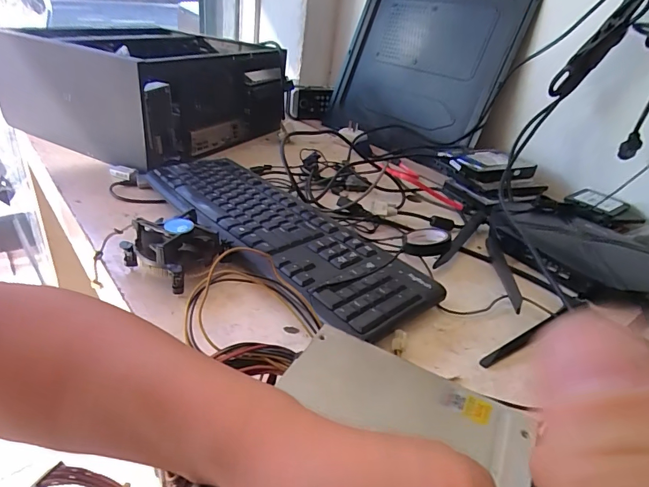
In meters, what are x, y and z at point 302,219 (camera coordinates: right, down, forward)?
(-0.029, -0.030, 0.527)

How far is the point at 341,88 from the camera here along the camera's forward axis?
0.949 meters

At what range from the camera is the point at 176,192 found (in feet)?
1.794

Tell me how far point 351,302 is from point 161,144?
0.413 meters

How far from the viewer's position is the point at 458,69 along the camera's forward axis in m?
0.757

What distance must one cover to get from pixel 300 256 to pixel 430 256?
16.8 centimetres

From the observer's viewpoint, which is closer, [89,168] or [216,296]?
[216,296]

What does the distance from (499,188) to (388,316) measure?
16.97 inches

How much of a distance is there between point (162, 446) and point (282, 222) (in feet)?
1.148

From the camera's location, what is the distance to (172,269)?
39.5 centimetres

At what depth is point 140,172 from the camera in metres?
0.603

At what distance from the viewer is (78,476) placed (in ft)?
0.861

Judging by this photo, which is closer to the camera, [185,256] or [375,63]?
[185,256]

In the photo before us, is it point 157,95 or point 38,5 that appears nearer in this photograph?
point 157,95

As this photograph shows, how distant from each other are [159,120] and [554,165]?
64.2cm

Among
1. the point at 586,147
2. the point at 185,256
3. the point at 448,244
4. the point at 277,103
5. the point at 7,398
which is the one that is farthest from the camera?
the point at 277,103

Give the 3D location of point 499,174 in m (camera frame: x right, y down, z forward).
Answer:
(0.284, -0.112, 0.701)

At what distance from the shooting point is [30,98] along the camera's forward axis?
24.63 inches

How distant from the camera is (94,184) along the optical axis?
1.898 feet

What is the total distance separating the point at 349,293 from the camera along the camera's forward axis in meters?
0.414

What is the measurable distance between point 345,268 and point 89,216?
1.112 ft

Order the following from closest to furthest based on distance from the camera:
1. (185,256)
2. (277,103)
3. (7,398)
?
(7,398) → (185,256) → (277,103)

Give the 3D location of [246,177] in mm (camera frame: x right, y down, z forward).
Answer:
(-116, -97, 605)
